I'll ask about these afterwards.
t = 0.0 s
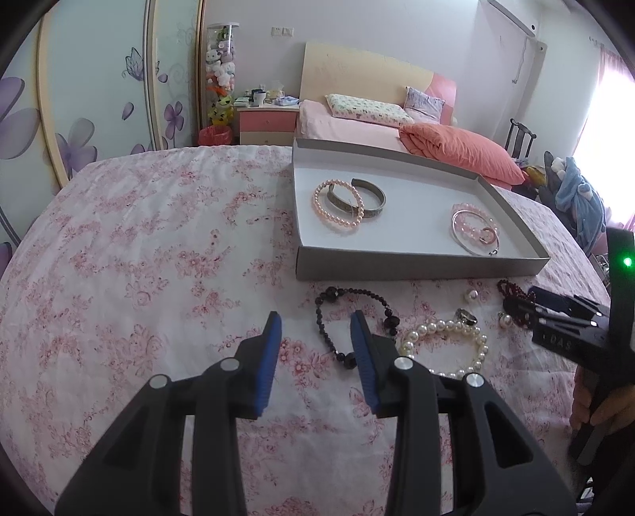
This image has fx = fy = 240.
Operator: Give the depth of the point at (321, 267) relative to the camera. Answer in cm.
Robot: about 17.1 centimeters
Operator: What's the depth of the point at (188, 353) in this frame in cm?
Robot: about 13.0 centimeters
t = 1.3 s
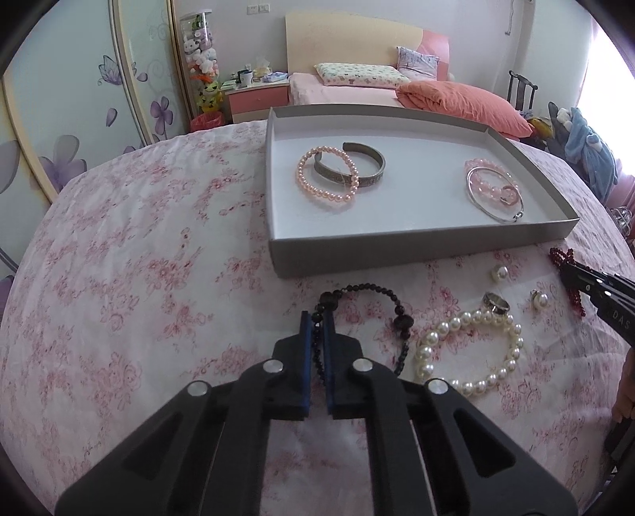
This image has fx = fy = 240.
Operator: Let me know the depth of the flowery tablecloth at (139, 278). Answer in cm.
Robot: about 14.3 centimeters
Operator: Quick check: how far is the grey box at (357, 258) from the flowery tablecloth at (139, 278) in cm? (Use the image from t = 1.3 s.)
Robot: about 15.2 centimeters
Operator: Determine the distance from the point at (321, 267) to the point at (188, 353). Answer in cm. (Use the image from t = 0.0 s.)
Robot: about 10.8 centimeters
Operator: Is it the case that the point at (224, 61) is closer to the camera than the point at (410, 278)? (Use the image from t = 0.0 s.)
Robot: no
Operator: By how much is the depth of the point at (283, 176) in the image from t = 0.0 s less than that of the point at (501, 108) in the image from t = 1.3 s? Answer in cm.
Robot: 54.0 centimeters
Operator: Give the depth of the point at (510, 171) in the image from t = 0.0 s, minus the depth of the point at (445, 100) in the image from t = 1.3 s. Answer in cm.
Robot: 19.2 centimeters
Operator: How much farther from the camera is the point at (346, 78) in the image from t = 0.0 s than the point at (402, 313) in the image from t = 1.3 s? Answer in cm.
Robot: 149.0 centimeters
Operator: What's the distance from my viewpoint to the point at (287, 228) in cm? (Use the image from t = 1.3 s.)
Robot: about 16.6 centimeters
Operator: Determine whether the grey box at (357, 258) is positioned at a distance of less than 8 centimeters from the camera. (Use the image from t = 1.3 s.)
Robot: no
